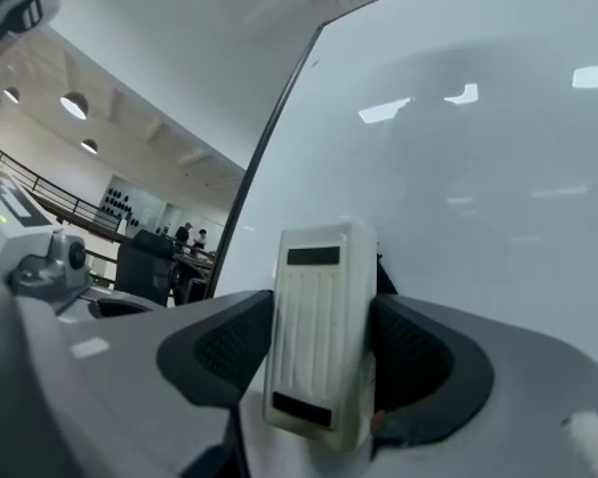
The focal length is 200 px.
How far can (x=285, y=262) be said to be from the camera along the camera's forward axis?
0.347 ft

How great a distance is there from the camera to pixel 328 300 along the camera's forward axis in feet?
0.299

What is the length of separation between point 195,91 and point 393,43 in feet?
7.793

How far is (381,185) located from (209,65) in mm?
2668

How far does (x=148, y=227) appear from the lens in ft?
20.739

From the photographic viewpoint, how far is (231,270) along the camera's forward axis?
23.4 centimetres

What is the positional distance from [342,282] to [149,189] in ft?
22.468

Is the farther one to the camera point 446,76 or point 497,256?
point 446,76

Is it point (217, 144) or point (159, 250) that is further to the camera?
point (217, 144)

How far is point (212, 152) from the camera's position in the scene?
214.1cm

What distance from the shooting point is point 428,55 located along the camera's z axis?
13.2cm

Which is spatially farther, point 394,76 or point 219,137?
point 219,137

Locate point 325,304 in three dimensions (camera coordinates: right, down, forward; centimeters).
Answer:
(1.2, 3.0, 9.1)

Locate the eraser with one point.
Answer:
[321, 337]

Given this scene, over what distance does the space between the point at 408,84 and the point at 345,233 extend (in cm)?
17.9

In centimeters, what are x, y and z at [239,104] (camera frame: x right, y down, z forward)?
(-80.3, -164.4, 214.0)

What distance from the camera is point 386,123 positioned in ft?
0.501

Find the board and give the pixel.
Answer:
(534,177)

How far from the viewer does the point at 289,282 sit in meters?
0.104
